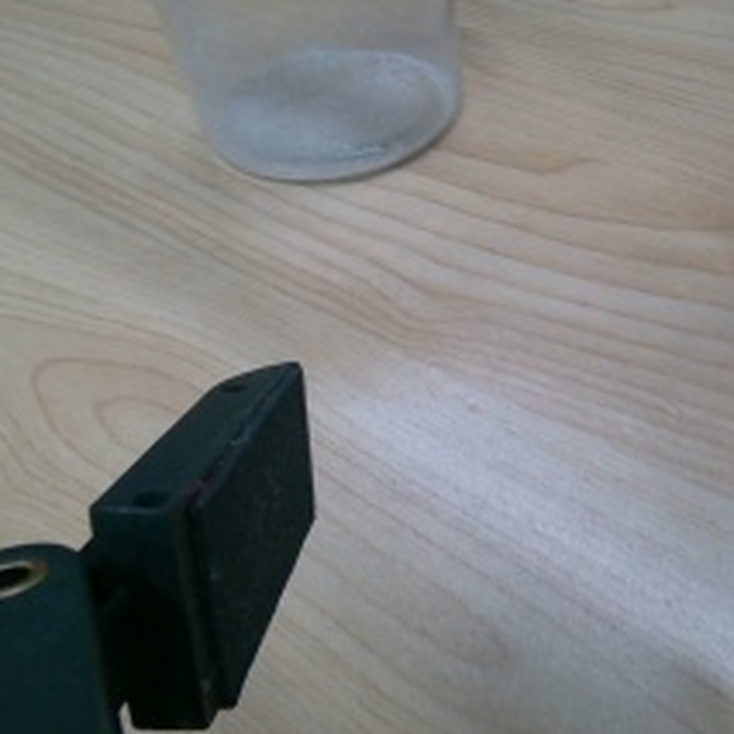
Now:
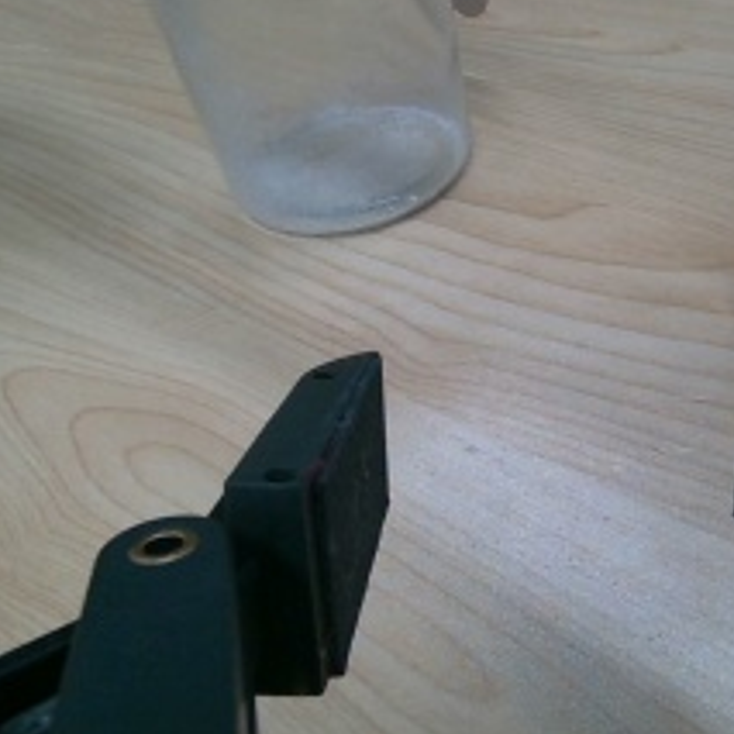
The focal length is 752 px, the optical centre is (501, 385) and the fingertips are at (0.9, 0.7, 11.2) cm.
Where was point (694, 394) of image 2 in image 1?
[702, 356]
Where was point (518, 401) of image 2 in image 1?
[520, 359]
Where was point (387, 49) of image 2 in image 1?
out of view
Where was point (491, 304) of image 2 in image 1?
[488, 260]
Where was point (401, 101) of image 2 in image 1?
[387, 46]
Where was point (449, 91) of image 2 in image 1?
[440, 38]
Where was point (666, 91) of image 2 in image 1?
[661, 49]
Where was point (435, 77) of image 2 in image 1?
[425, 23]
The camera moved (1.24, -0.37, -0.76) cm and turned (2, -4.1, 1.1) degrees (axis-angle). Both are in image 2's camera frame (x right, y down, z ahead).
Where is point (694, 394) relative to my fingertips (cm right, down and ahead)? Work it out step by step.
Same point in image 1: (702, 356)
Lens distortion: small
Without the rotation = (702, 356) rotated by (-2, 4.1, -1.1) degrees = (760, 377)
Disparity in x = 760 - 694 = 66 px
Pixels from centre = 760 - 501 = 259 px
Depth = (focal length * move right - pixels from centre * move ahead) / disparity = (752 * 1.24 - 259 * (-0.76)) / 66 = (932.48 - (-196.84)) / 66 = 1129.32 / 66 = 17.1 cm
Right of the camera = (x - centre x) * depth / focal length = (694 - 501) * 17.1 / 752 = 4.4 cm
Down from the camera = (y - centre y) * depth / focal length = (394 - 385) * 17.1 / 752 = 0.2 cm
Offset = (right, down, depth) - fingertips = (4.4, 0.2, 17.1) - (0.9, 0.7, 11.2) = (3.5, -0.5, 5.9) cm
Between the fingers? no
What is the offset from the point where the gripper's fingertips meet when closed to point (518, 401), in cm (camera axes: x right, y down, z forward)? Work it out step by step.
Same point in image 1: (520, 359)
Lens distortion: small
Without the rotation = (520, 359) rotated by (-2, 4.1, -1.1) degrees = (574, 384)
Disparity in x = 574 - 518 = 56 px
Pixels from centre = 574 - 501 = 73 px
Depth = (focal length * move right - pixels from centre * move ahead) / disparity = (752 * 1.24 - 73 * (-0.76)) / 56 = (932.48 - (-55.48)) / 56 = 987.96 / 56 = 17.6 cm
Right of the camera = (x - centre x) * depth / focal length = (518 - 501) * 17.6 / 752 = 0.4 cm
Down from the camera = (y - centre y) * depth / focal length = (401 - 385) * 17.6 / 752 = 0.4 cm
Offset = (right, down, depth) - fingertips = (0.4, 0.4, 17.6) - (0.9, 0.7, 11.2) = (-0.5, -0.3, 6.4) cm
Between the fingers? no
